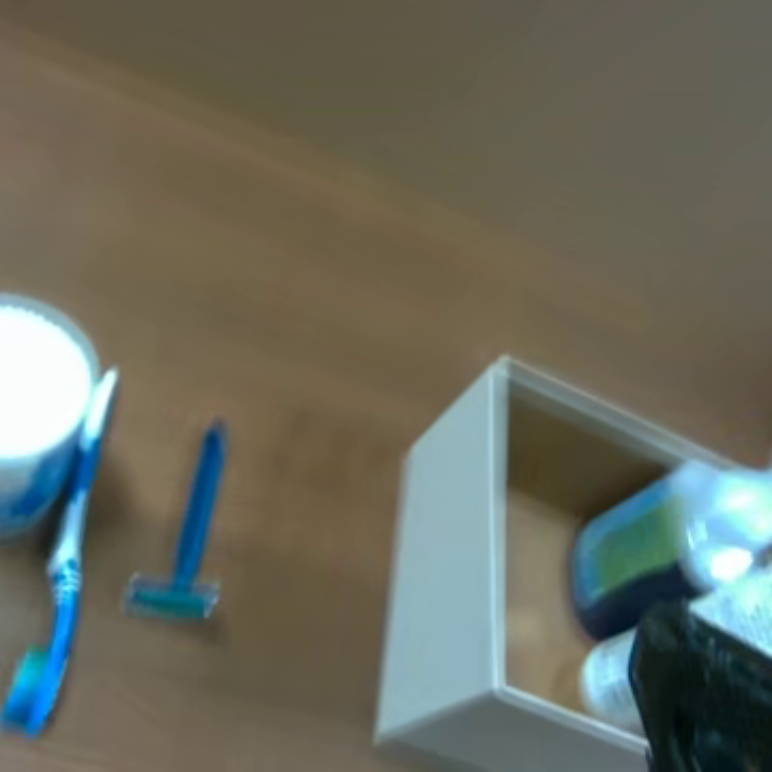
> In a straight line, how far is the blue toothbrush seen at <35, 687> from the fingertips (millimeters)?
248
